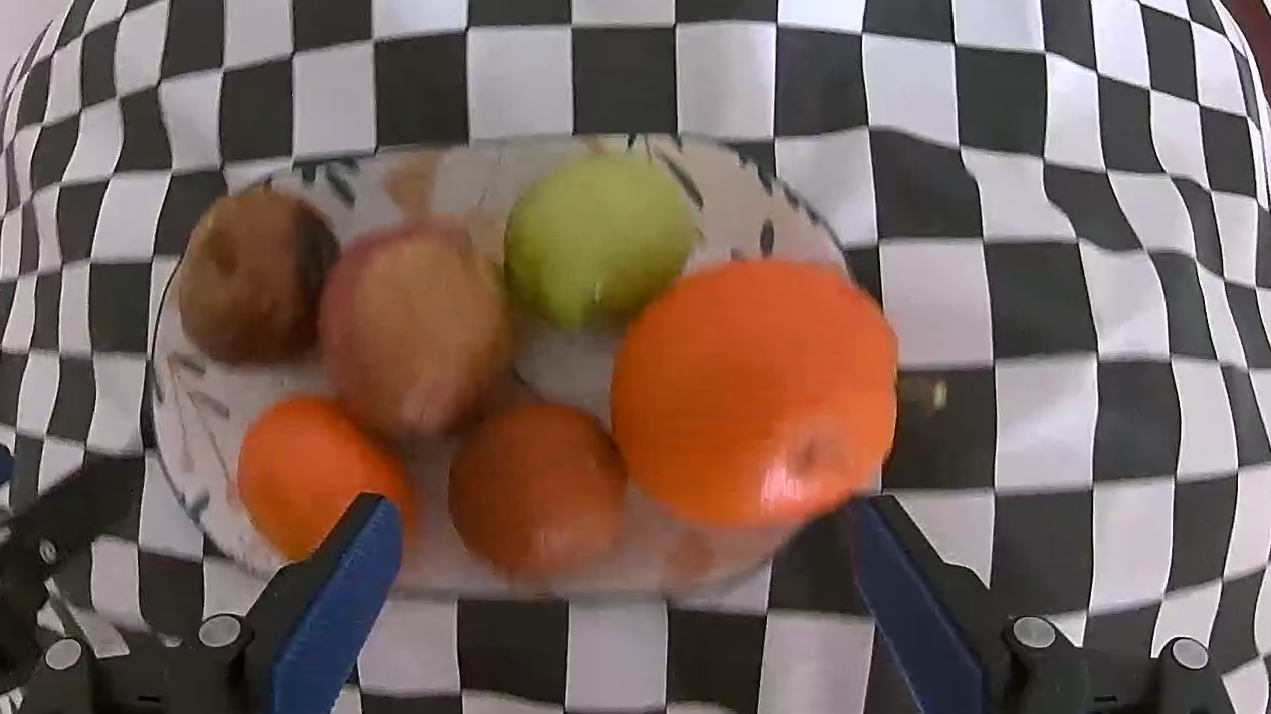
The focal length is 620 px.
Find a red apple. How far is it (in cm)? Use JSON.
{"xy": [413, 333], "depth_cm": 16.2}
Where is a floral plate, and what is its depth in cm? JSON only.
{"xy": [466, 177], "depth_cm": 21.6}
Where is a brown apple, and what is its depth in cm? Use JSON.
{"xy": [251, 288], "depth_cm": 17.2}
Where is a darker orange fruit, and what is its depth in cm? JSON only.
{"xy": [533, 491], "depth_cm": 16.4}
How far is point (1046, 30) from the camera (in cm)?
18.2
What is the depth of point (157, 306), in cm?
21.3
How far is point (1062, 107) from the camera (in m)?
0.190
